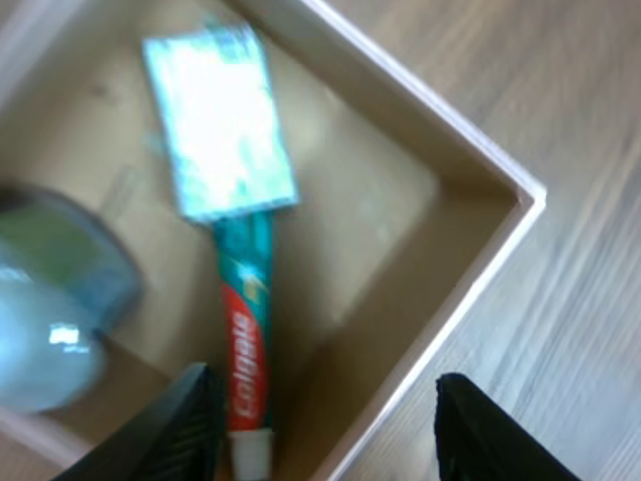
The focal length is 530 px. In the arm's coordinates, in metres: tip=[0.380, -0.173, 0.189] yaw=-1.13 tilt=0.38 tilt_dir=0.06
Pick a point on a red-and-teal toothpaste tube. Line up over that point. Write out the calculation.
Red-and-teal toothpaste tube: pixel (243, 233)
Where the gripper would land: (272, 229)
Gap right in the image ≈ -0.015 m
Gap up in the image ≈ -0.002 m
Image right, in the arm's axes = (cos(yaw), sin(yaw)) = (cos(-1.13), sin(-1.13)) = (0.427, -0.904)
Image up, in the arm's axes = (-sin(yaw), cos(yaw)) = (0.904, 0.427)
Move = gap right × image right + gap up × image up = -0.015 × (0.427, -0.904) + (-0.002) × (0.904, 0.427) = (-0.008, 0.013) m
Target = tip + move = (0.380, -0.173) + (-0.008, 0.013) = (0.372, -0.160) m
Distance to move = √((-0.008)² + 0.013²) = 0.015 m
Lined up already (within 0.02 m)? 0.015 < 0.02, so yes
